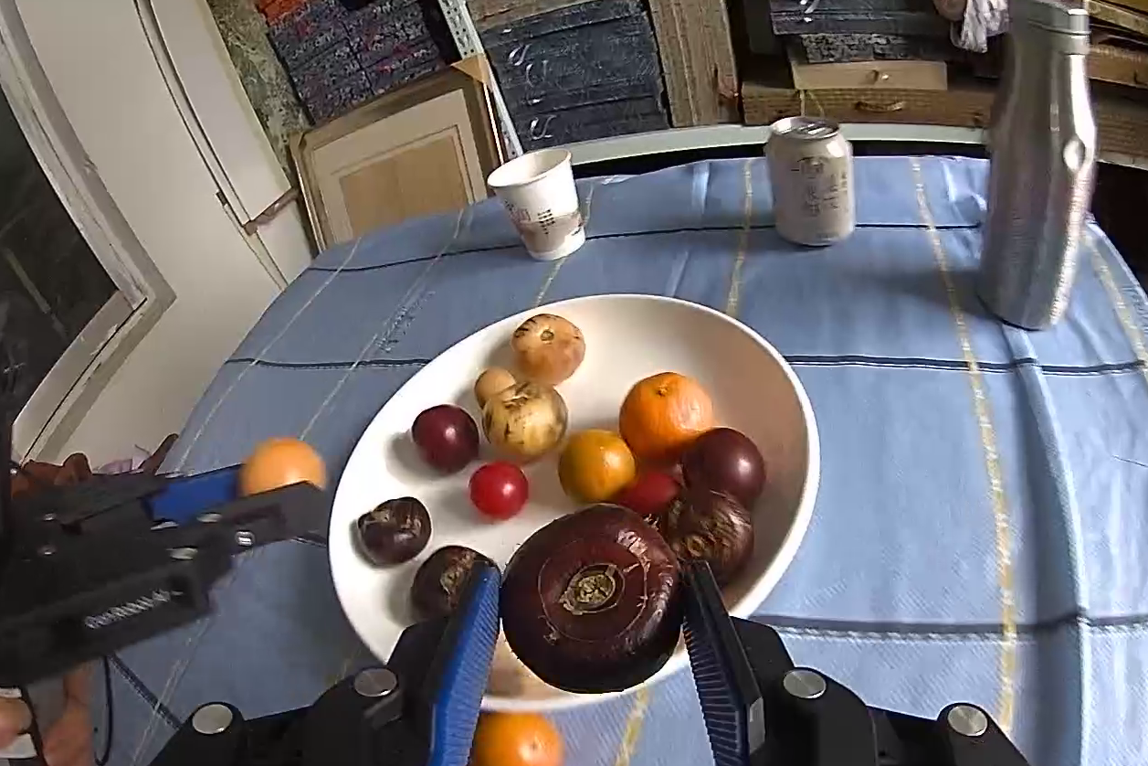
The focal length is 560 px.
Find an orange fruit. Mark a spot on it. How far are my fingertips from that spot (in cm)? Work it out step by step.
Where the fingertips would meet: at (597, 590), depth ≈ 12.9 cm
Orange fruit: at (668, 408), depth ≈ 26.1 cm
Forward = object depth − fingertip depth = 26.1 − 12.9 = 13.2 cm
Right of the fingertips ≈ 3.4 cm
Down from the fingertips ≈ -4.9 cm
Distance = √(forward² + right² + down²) = √(13.2² + 3.4² + (-4.9)²) = 14.5 cm
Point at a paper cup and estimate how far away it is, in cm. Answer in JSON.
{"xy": [535, 189], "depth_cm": 42.4}
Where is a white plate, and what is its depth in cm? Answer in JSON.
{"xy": [637, 337], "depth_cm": 34.4}
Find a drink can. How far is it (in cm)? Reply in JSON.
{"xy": [809, 155], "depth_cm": 33.4}
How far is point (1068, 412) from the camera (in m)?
0.23
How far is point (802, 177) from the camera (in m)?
0.35
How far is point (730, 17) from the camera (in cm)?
95.3
